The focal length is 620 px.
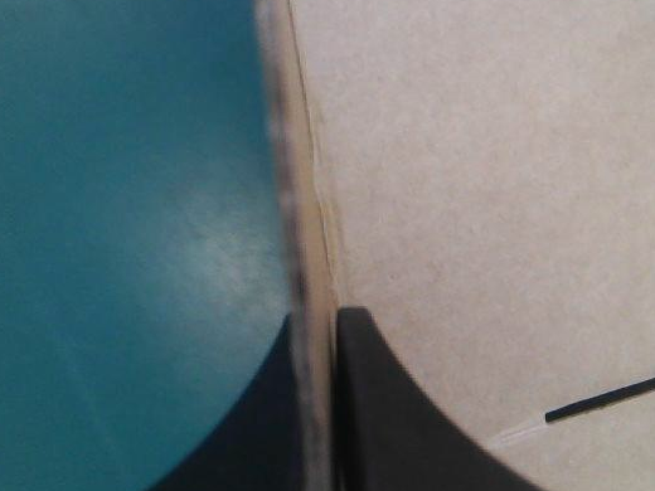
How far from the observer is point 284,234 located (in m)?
0.243

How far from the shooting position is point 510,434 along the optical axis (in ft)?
0.830

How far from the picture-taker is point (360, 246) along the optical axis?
238 millimetres

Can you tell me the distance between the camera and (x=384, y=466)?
7.1cm

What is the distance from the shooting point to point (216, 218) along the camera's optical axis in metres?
0.245

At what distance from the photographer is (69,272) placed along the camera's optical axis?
0.869 ft

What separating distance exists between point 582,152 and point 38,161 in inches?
8.14

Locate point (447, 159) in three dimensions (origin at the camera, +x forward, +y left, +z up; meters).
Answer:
(0.222, -0.043, 0.031)

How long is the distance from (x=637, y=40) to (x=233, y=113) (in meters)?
0.140

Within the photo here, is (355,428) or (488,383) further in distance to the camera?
(488,383)

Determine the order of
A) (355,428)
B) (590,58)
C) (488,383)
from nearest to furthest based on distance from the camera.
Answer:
(355,428), (590,58), (488,383)

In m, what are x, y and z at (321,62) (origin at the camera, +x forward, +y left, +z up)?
(0.218, 0.002, 0.066)

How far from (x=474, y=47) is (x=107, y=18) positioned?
0.133m

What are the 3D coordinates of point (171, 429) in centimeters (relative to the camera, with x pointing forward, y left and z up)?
(28.3, 6.8, -8.1)

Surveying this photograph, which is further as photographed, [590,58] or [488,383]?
[488,383]

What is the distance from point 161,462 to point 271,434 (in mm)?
233

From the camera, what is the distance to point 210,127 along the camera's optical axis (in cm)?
23.3

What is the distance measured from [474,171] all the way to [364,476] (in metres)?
0.168

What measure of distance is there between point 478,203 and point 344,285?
6.0 cm

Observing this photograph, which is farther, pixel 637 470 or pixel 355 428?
pixel 637 470

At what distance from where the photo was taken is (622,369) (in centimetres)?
23.6

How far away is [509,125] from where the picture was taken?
21.5 cm

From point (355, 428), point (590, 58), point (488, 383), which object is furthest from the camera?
point (488, 383)
